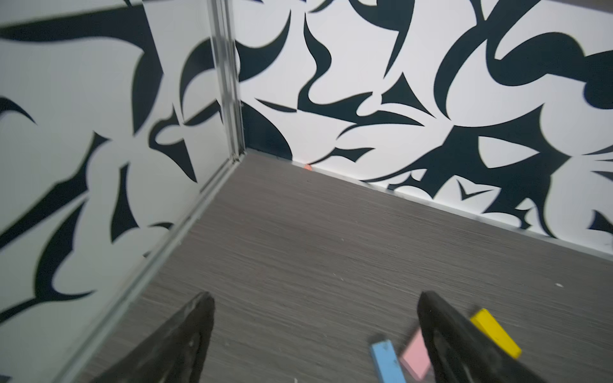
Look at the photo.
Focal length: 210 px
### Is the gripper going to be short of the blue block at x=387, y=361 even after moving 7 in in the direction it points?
Nope.

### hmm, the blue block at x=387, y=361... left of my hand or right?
Right.

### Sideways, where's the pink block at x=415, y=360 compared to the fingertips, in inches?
Right 5.5 in.

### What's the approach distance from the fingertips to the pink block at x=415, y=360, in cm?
9.5 cm.

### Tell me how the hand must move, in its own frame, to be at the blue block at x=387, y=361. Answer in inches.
Right 3.9 in / down 9.4 in / forward 3.6 in.

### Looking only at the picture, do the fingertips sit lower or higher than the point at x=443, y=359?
Higher.

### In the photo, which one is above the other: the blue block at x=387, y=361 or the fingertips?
The fingertips.

